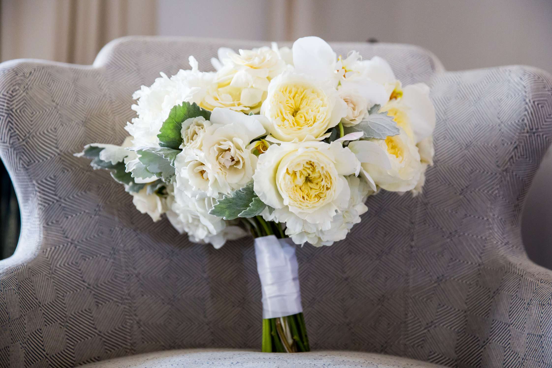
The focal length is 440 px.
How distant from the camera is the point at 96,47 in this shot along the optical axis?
1.41 m

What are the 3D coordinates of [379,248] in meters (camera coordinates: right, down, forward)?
(0.20, 0.12, 0.84)

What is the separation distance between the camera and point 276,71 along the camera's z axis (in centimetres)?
59

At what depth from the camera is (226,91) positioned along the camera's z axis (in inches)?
22.6

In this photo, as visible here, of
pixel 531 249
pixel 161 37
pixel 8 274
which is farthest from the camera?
pixel 531 249

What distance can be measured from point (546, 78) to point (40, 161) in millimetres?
852

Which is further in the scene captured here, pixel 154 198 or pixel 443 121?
pixel 443 121

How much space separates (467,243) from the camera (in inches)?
30.6

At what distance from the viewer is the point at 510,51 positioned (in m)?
1.40

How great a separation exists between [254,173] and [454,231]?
1.49 ft

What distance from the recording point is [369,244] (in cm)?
84

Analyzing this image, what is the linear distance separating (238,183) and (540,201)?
1.17 meters

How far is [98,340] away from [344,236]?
1.46 feet

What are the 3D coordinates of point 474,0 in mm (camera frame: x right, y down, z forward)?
(654, -605, 1449)

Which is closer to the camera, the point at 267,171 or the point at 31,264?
the point at 267,171

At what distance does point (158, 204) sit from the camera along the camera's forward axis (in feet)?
2.19

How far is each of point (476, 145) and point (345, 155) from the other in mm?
399

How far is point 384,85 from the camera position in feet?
2.06

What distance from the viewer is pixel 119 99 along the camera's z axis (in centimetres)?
81

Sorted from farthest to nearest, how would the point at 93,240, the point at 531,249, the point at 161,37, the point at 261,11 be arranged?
the point at 261,11 > the point at 531,249 > the point at 161,37 > the point at 93,240

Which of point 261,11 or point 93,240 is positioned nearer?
point 93,240

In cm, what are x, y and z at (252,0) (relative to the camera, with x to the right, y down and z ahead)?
(-9, -68, 163)

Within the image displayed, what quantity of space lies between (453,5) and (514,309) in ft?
3.82
